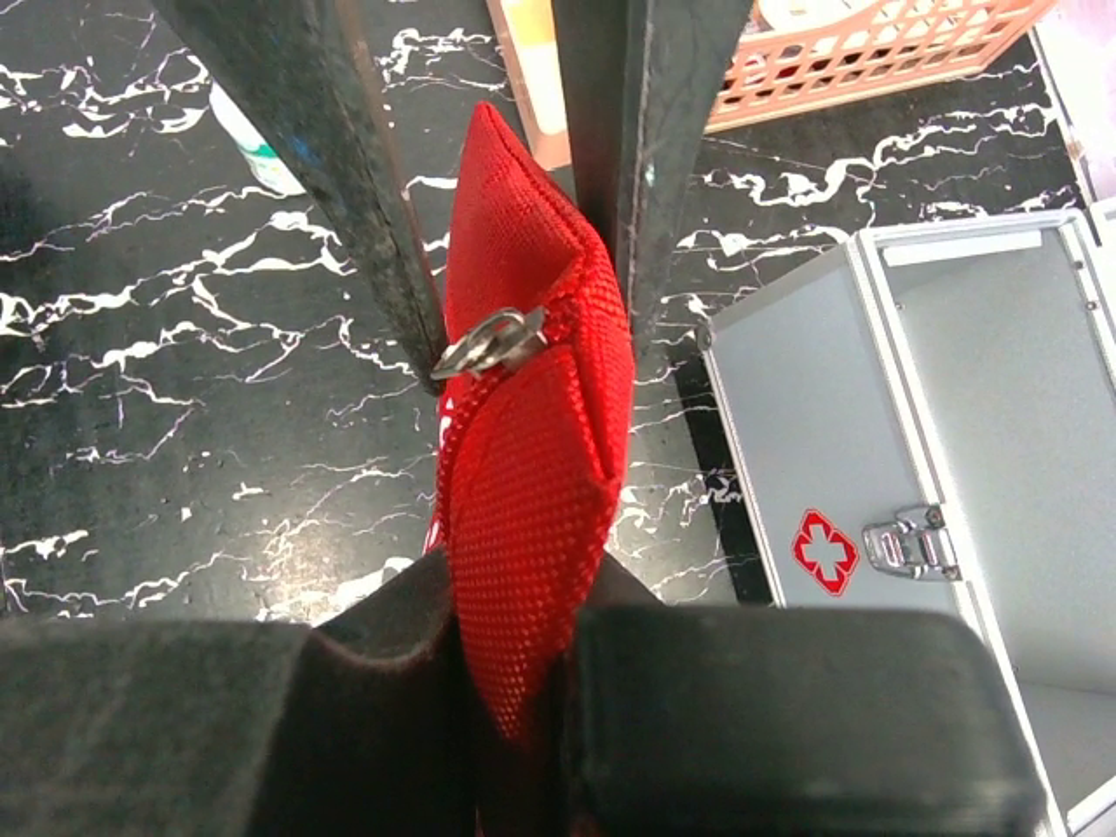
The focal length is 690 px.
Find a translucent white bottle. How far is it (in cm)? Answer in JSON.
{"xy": [262, 166], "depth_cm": 37.9}
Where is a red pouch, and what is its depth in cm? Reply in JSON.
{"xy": [532, 436], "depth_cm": 6.4}
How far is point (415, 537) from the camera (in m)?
0.389
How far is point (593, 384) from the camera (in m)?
0.064
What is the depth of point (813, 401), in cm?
30.4
